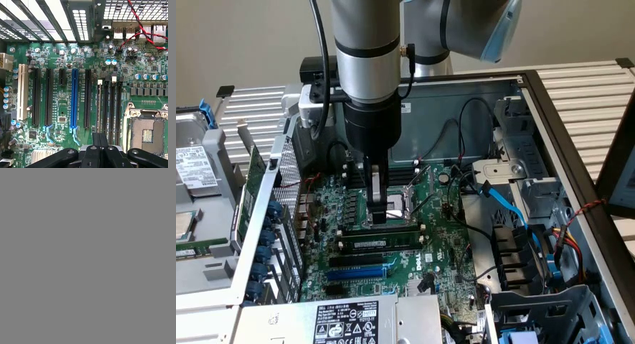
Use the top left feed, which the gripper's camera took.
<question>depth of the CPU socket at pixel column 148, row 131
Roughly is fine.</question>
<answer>21 cm, roughly.</answer>
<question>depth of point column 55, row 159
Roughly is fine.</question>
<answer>8 cm, roughly.</answer>
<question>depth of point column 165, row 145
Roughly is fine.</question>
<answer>21 cm, roughly.</answer>
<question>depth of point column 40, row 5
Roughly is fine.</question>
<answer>12 cm, roughly.</answer>
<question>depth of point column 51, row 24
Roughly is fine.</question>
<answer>16 cm, roughly.</answer>
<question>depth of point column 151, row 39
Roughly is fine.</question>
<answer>19 cm, roughly.</answer>
